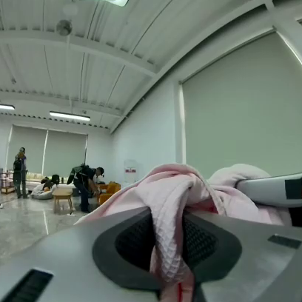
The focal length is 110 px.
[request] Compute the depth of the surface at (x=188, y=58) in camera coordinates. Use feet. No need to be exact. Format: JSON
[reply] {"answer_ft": 4}
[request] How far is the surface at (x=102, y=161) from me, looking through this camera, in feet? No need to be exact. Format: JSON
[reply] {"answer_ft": 15}
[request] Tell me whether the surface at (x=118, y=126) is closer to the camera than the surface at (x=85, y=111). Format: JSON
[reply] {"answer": false}
